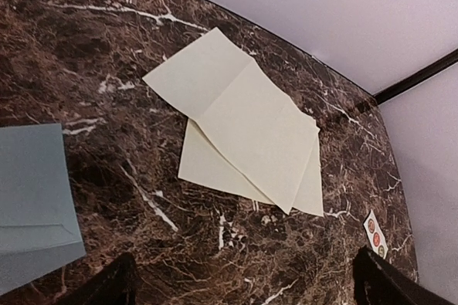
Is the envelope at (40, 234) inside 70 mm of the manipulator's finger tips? no
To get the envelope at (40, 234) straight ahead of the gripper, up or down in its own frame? down
